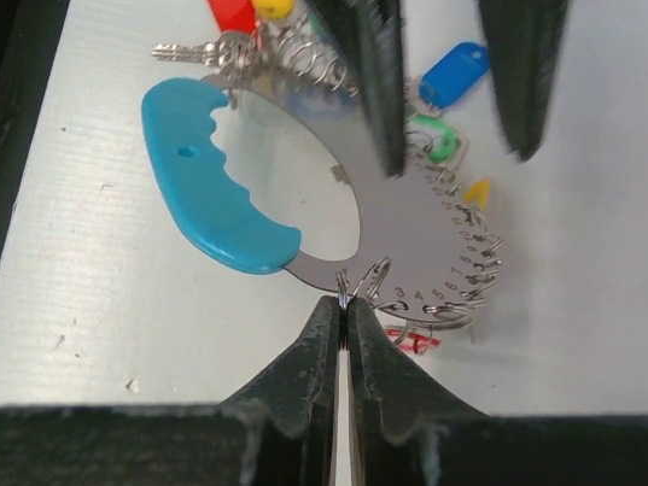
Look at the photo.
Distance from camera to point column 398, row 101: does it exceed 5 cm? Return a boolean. true
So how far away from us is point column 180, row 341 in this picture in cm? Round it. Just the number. 25
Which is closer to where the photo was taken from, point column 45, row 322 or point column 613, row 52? point column 45, row 322
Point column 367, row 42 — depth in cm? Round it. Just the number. 11
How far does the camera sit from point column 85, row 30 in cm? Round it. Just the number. 27
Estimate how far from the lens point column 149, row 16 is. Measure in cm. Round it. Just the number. 28
